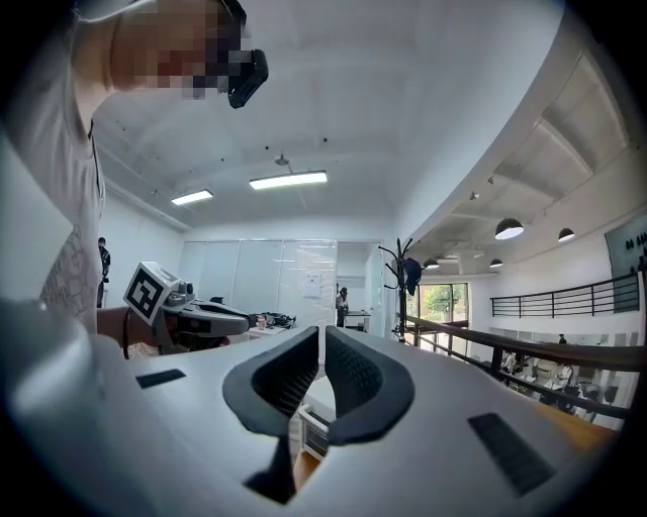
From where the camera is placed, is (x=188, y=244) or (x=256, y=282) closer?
(x=256, y=282)

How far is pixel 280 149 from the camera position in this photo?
7.511ft

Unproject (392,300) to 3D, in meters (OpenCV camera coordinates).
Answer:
(1.252, 0.845, 2.620)

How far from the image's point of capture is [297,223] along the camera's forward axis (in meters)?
3.07

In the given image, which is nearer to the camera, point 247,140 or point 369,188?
point 247,140

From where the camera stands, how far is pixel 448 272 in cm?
438.6

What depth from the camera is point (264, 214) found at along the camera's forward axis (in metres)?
3.24

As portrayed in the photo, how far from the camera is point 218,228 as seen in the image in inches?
130.04

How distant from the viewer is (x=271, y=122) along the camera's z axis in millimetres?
1801

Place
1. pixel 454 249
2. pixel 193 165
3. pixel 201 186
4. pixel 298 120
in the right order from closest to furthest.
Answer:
pixel 298 120 → pixel 193 165 → pixel 201 186 → pixel 454 249

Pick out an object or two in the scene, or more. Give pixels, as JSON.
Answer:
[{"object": "oven", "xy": [311, 424]}]

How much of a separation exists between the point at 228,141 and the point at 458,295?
27.697ft

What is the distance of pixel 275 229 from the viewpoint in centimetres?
309.5

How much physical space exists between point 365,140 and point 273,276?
9.412ft

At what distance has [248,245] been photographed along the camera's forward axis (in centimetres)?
307.1

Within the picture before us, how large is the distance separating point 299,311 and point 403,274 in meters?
2.05

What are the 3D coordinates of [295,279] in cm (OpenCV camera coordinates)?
(-54.1, 45.4, 277.1)

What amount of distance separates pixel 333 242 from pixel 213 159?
2.95m
